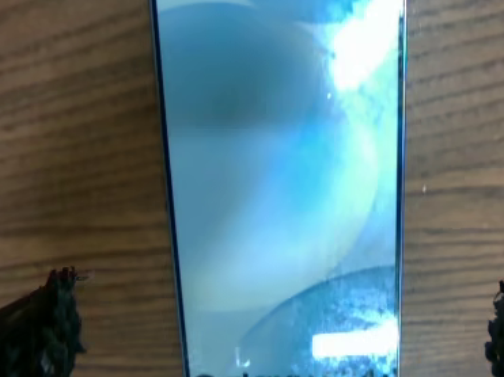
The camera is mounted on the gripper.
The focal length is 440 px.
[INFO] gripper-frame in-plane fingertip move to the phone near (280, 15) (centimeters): 0.3 to the left / 5.1 up
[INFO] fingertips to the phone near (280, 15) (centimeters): 8.2
